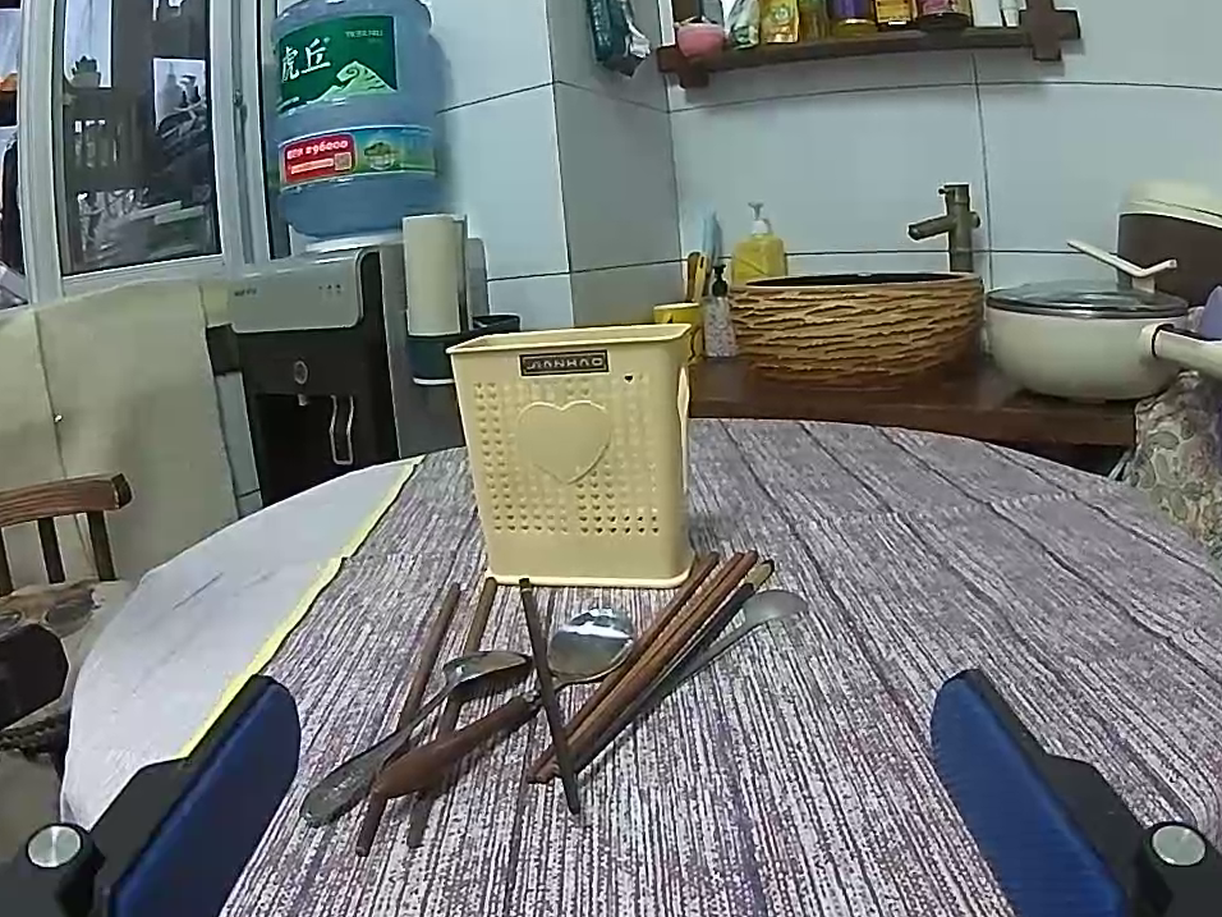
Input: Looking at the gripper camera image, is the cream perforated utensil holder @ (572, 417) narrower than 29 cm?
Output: Yes.
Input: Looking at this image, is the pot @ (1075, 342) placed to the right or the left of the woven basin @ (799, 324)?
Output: right
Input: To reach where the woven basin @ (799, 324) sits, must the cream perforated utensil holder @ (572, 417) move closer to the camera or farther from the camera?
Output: farther
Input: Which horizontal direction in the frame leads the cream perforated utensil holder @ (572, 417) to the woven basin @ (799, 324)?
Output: right
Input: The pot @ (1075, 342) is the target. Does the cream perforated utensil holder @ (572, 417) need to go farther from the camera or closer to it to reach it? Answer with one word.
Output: farther
